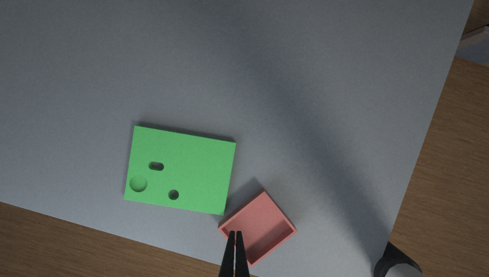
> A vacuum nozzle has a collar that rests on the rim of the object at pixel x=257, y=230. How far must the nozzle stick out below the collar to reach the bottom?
2cm.
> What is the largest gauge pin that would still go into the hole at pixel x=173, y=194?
2cm.
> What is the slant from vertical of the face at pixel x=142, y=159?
90 deg.
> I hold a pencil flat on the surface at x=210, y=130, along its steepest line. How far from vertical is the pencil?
90 deg.
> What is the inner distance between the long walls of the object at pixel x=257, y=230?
9cm.
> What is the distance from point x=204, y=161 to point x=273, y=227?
19cm.
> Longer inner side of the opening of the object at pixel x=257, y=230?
11cm.
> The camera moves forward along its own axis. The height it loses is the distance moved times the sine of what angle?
87 deg.
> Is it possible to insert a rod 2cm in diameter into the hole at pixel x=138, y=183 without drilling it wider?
Yes.
